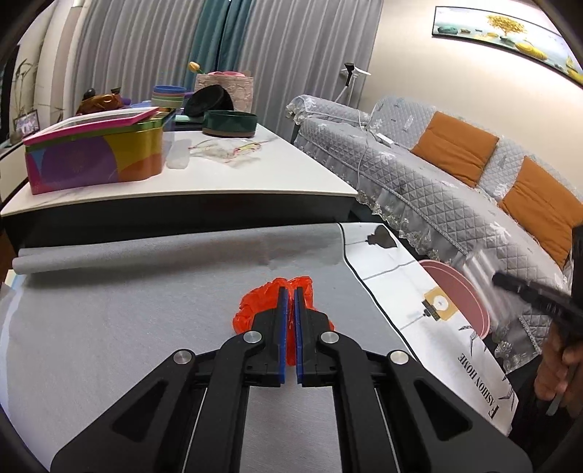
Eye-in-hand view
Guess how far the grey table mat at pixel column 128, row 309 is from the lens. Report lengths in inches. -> 7.6 in.
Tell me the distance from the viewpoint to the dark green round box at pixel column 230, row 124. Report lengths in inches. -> 19.0 in.
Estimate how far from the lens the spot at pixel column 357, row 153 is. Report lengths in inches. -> 40.7 in.
